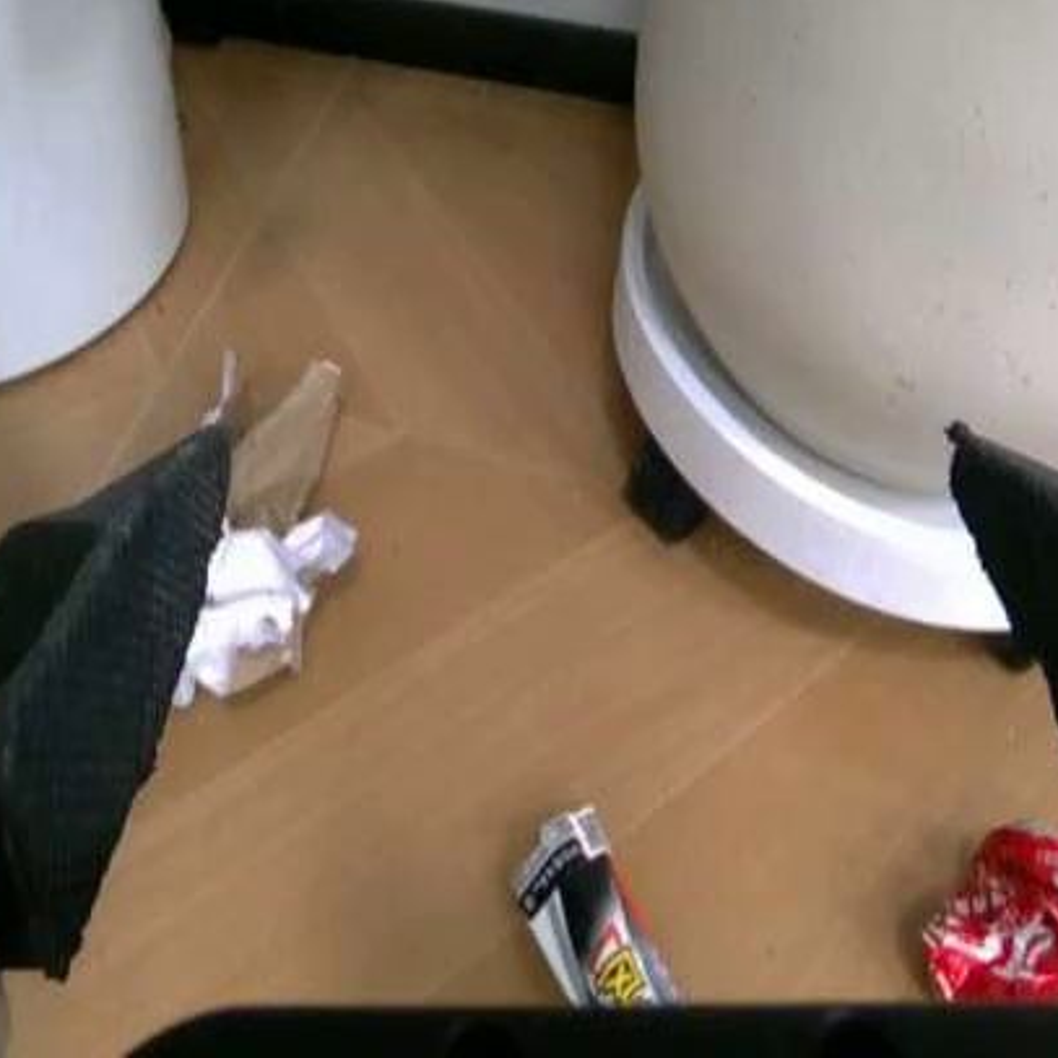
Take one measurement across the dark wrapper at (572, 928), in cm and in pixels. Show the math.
Real size ≈ 4.9 cm
Opposite edges: (537, 945), (629, 902)
Apparent size = sqrt((629 - 537)^2 + (945 - 902)^2) = 102 px
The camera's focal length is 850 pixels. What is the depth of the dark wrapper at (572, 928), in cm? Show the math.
Depth = focal length * real size / apparent size = 850 * 4.9 / 102 = 40.8 cm
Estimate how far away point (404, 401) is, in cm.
66.1
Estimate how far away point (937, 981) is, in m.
0.415
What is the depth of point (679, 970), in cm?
43.6
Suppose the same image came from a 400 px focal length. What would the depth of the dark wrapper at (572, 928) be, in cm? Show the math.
Depth = focal length * real size / apparent size = 400 * 4.9 / 102 = 19.2 cm
